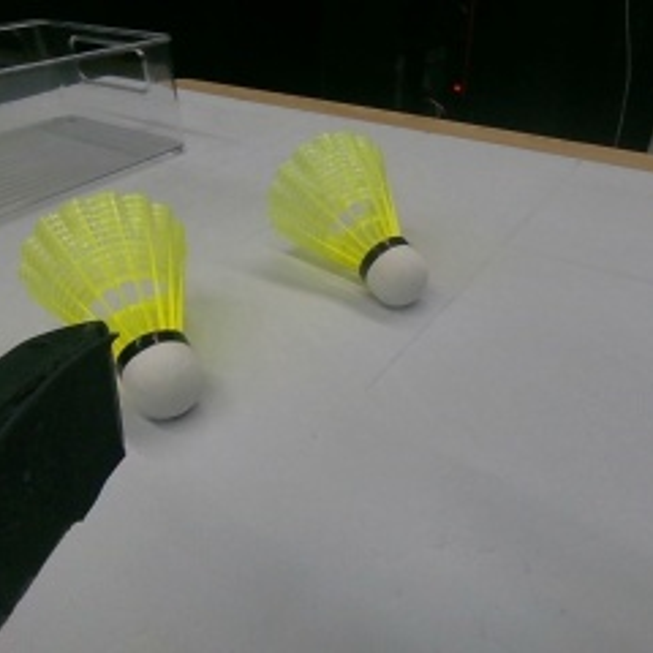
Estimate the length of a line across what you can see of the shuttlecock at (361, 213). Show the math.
True size ~ 4.5 cm
Edges: (330, 261), (385, 177)
Size in pixels = sqrt((385 - 330)**2 + (261 - 177)**2) = 100 px
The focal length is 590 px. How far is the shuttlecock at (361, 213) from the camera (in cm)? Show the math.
Distance = focal length * true size / size in pixels = 590 * 4.5 / 100 = 26.6 cm
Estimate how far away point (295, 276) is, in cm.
28.3
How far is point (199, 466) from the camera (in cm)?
18.7
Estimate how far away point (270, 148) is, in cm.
43.3
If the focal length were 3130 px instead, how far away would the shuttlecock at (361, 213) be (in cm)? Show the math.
Distance = focal length * true size / size in pixels = 3130 * 4.5 / 100 = 140.8 cm
